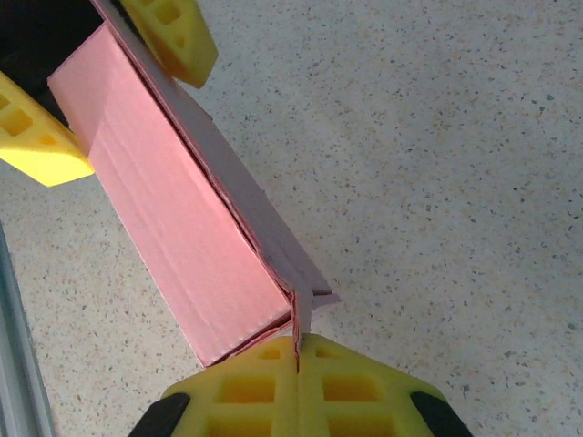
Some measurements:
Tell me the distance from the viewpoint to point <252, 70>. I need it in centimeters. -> It's roughly 32.0 cm from the lens.
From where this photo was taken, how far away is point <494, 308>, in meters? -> I'd say 0.212 m.
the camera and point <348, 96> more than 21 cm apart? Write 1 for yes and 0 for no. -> 1
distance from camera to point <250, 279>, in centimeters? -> Point <250, 279> sits about 10.4 cm away.
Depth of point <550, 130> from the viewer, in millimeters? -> 226 mm.
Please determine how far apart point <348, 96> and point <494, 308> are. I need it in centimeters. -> I'd say 18.2 cm.
